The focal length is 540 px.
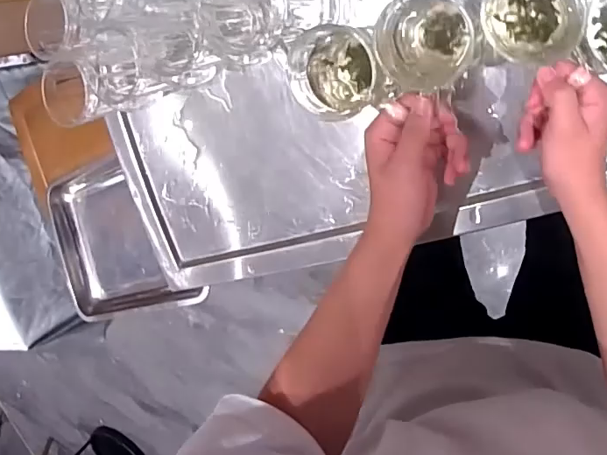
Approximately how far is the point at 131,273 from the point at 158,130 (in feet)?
1.510

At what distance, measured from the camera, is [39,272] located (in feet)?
3.593

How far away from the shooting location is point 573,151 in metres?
0.352

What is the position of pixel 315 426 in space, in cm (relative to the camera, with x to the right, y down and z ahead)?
(0.4, 16.1, 41.8)

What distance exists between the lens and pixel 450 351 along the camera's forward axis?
57.0 centimetres

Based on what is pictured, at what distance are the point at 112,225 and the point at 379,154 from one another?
0.771 m

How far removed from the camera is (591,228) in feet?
1.200

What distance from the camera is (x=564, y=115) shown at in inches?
13.49

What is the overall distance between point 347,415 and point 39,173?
87.0 centimetres

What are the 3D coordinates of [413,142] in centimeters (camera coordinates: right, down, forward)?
(8.3, -6.5, 39.8)

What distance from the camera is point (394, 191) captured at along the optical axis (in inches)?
16.07

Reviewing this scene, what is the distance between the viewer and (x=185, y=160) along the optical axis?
0.631m

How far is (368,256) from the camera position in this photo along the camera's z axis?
1.377 ft

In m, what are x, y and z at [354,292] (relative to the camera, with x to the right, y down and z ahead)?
(0.039, 0.051, 0.419)

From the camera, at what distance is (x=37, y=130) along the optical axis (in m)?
1.166
